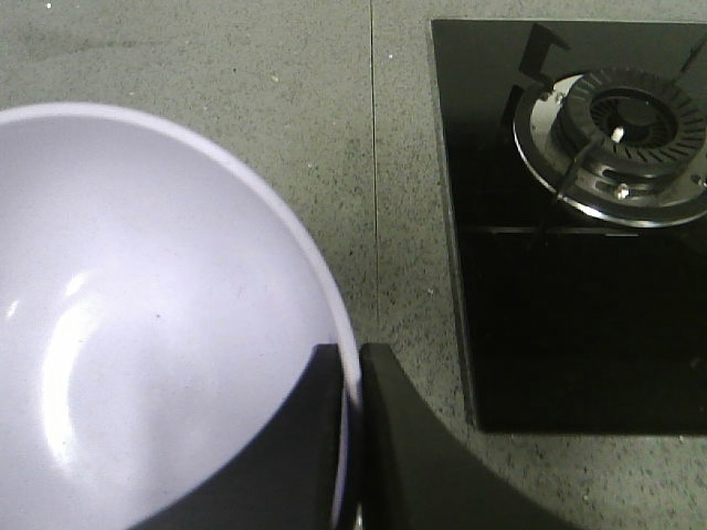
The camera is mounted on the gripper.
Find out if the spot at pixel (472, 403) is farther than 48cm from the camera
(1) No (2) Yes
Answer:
1
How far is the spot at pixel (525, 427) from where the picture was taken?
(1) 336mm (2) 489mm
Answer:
1
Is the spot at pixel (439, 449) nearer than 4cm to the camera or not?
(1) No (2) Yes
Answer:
1
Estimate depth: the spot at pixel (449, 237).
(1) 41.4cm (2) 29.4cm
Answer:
1
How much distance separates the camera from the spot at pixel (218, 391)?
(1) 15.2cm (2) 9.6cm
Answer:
1
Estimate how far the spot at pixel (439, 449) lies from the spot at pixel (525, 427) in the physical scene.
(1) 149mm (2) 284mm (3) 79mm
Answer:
2
